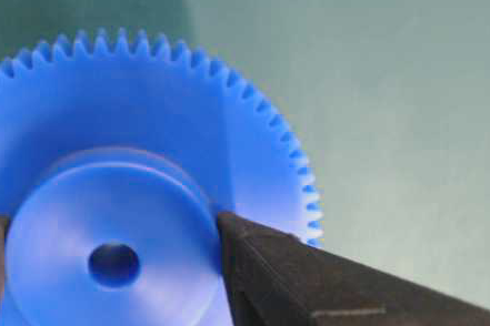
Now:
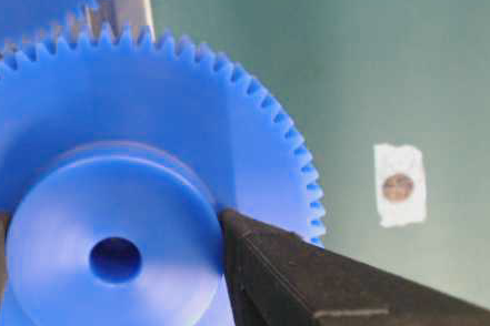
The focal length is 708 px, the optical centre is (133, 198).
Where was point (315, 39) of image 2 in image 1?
[42, 6]
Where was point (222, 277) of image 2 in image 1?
moved
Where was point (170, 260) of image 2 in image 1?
moved
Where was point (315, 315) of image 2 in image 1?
on the gripper
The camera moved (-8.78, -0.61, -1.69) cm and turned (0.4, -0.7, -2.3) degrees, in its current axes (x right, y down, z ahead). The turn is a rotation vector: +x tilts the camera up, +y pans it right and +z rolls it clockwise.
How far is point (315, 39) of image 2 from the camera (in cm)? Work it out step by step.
Same point in image 1: (42, 6)
Lens distortion: small
Without the rotation = (42, 6) rotated by (-0.4, 0.7, 2.3) degrees = (59, 8)
Parallax in x = 59 - 315 = -256 px
Pixels from centre = 59 - 133 = -74 px
Depth = (focal length * move right - pixels from centre * move ahead) / parallax = (708 * (-8.78) - (-74) * (-1.69)) / (-256) = (-6216.24 - 125.06) / (-256) = -6341.3 / (-256) = 24.8 cm
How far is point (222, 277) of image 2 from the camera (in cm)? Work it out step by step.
Same point in image 1: it moved, so can't triangulate
Estimated depth ~ 16.2 cm
